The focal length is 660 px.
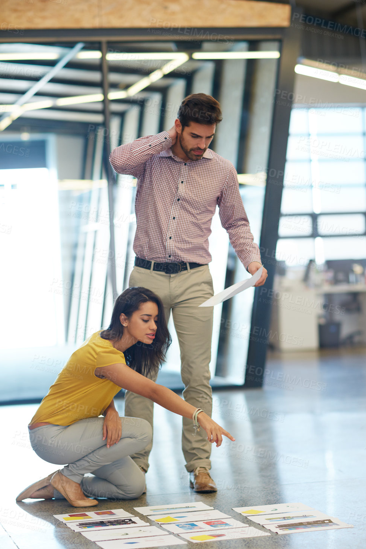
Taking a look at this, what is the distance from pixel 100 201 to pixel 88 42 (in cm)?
122

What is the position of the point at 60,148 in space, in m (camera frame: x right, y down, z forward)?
(-0.97, -0.99, 5.22)

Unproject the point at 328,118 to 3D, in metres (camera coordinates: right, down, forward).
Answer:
(2.80, -3.00, 12.70)

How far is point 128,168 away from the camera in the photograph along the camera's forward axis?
2.82 metres

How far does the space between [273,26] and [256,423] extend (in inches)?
125

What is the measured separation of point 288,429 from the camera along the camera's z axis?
3959 millimetres

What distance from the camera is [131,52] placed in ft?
17.2

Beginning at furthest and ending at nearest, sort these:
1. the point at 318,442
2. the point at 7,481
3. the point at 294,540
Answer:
the point at 318,442
the point at 7,481
the point at 294,540

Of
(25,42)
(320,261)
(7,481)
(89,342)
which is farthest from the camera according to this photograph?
(320,261)

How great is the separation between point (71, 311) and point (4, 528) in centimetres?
306

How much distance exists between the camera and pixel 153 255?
287 centimetres

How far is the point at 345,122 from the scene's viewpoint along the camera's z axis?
41.9 feet

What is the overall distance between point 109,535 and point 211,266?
3803mm

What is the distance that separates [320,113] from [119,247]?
840 centimetres

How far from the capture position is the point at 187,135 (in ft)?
8.73

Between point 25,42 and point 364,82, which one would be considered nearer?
point 25,42

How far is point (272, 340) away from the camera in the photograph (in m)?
9.28

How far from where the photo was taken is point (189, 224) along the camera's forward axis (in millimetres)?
2869

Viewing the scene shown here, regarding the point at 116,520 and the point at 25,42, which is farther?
the point at 25,42

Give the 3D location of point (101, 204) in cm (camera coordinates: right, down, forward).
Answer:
(-65, -56, 527)

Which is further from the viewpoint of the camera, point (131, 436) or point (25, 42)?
point (25, 42)

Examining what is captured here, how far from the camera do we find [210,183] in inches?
114

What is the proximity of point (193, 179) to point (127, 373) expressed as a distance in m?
0.96
